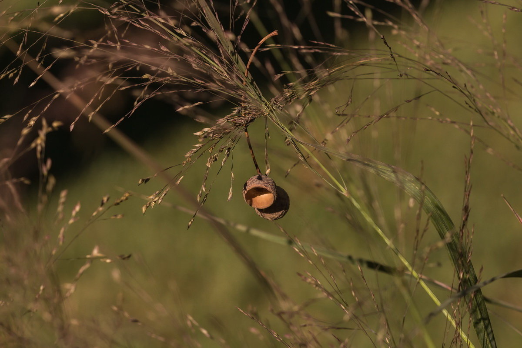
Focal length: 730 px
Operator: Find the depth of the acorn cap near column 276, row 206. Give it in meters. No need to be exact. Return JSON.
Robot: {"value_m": 0.31}
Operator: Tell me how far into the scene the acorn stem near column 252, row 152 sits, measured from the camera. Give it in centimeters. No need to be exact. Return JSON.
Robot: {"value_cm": 28}
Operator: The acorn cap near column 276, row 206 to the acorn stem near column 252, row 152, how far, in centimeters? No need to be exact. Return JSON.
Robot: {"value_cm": 3}
